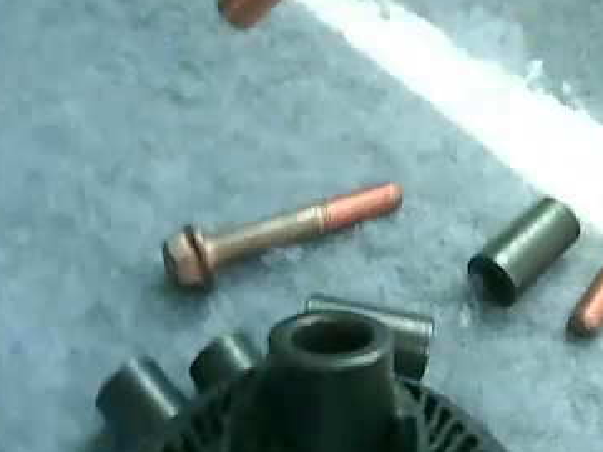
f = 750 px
The surface at [72, 10] has a depth from the camera of 294 mm.
Looking at the surface at [45, 168] and the surface at [364, 388], the one further back is the surface at [45, 168].
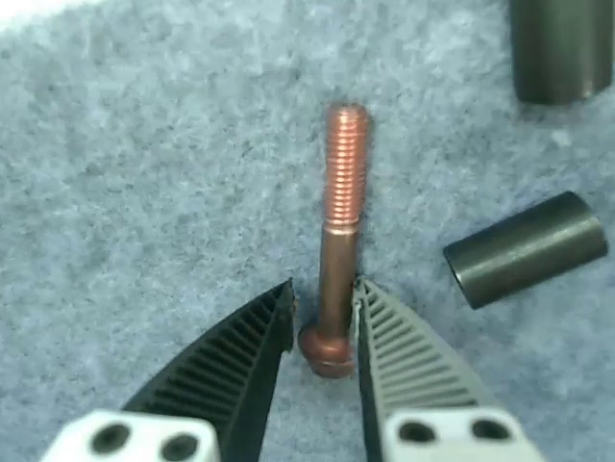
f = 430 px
The copper bolt near [337, 222] has a depth from the camera of 107 mm.
Looking at the surface at [303, 343] and the surface at [243, 346], the one further back is the surface at [303, 343].
